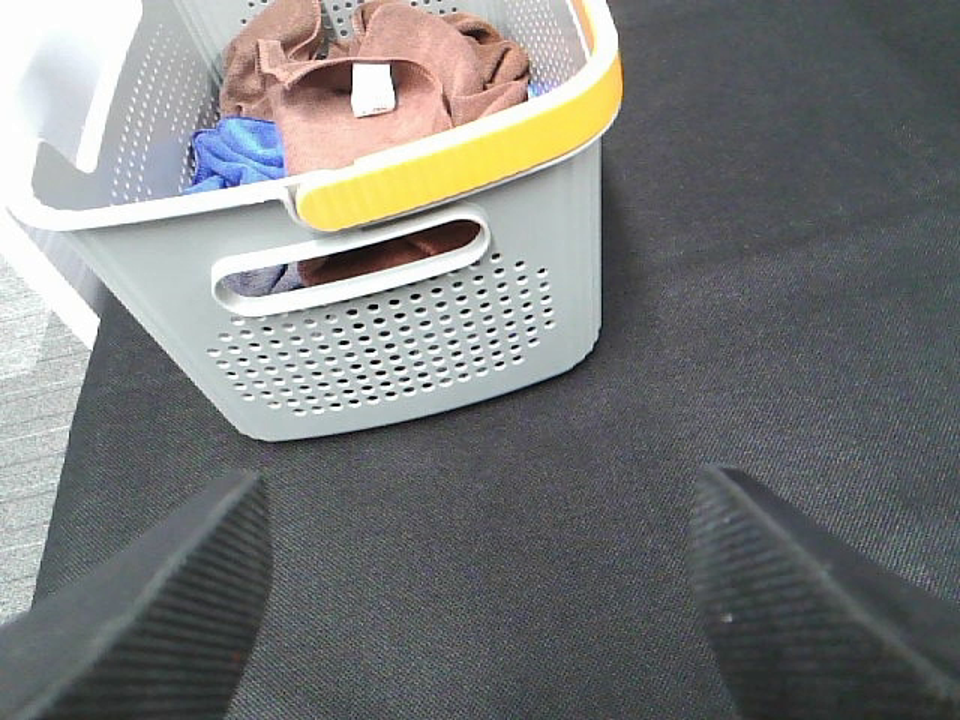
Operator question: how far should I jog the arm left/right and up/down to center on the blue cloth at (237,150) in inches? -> 6.0 left / 0.3 up
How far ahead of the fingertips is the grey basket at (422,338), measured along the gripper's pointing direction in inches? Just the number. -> 9.8
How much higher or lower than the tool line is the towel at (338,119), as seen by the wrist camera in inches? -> 1.1 up
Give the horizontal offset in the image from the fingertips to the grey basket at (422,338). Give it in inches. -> 1.0 left
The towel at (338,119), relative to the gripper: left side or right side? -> left
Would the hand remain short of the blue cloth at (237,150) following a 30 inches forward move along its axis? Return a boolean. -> False
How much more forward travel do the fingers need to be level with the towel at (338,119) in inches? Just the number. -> 15.7
